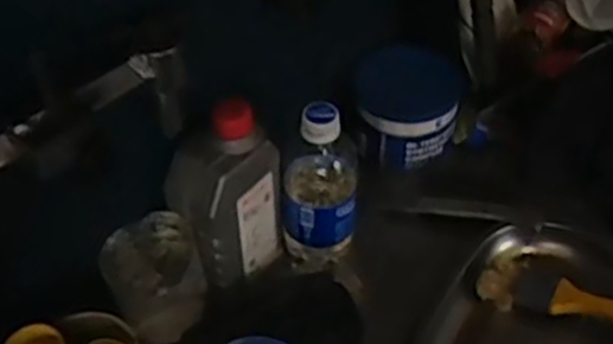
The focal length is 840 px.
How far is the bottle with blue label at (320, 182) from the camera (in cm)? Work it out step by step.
Edges: (320, 101), (320, 264)
Real size ≈ 13.7 cm
Apparent size = 264 − 101 = 163 px
Depth = focal length × real size / apparent size = 840 × 13.7 / 163 = 70.6 cm
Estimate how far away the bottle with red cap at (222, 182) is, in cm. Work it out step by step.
Edges: (221, 100), (221, 289)
Real size ≈ 15.0 cm
Apparent size = 289 − 100 = 189 px
Depth = focal length × real size / apparent size = 840 × 15.0 / 189 = 66.7 cm
